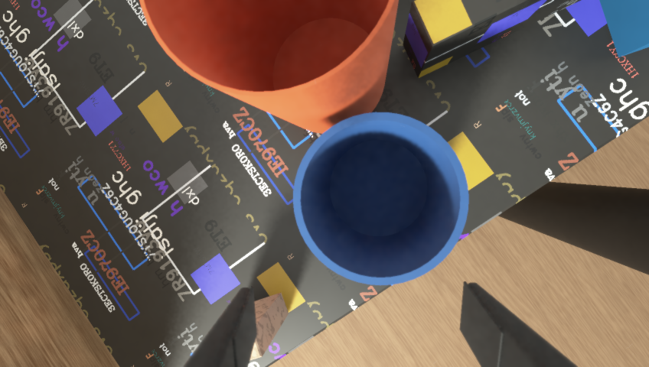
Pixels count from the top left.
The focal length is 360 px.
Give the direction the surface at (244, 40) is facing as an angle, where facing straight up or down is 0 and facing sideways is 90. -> Approximately 89 degrees
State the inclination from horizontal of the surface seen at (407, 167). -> Approximately 0 degrees
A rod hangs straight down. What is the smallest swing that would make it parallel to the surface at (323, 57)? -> Approximately 90 degrees
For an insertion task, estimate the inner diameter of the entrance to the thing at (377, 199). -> Approximately 6.9 cm
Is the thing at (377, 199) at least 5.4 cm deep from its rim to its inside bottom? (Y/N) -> Y
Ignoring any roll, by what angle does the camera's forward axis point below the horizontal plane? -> Approximately 81 degrees
